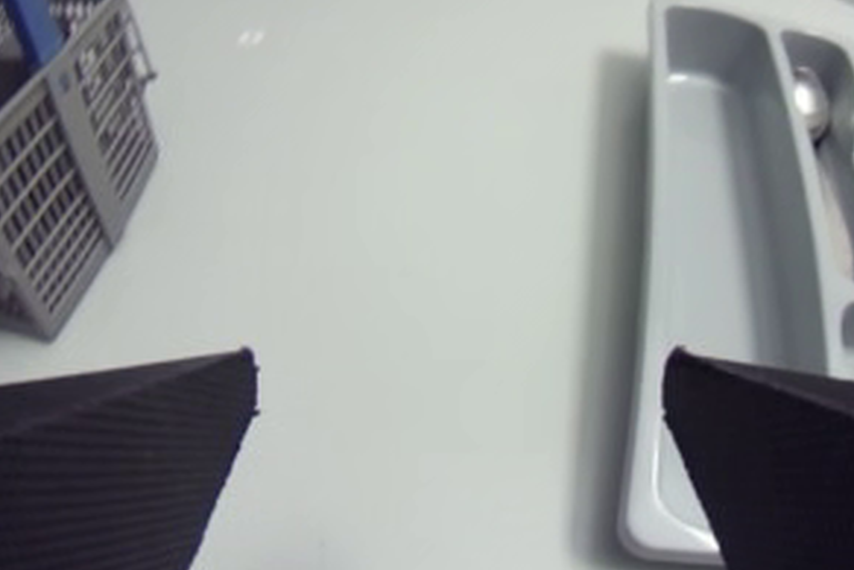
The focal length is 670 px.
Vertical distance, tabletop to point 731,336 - 0.0 cm
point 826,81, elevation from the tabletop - 3.0 cm
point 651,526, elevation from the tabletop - 3.3 cm
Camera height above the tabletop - 25.6 cm
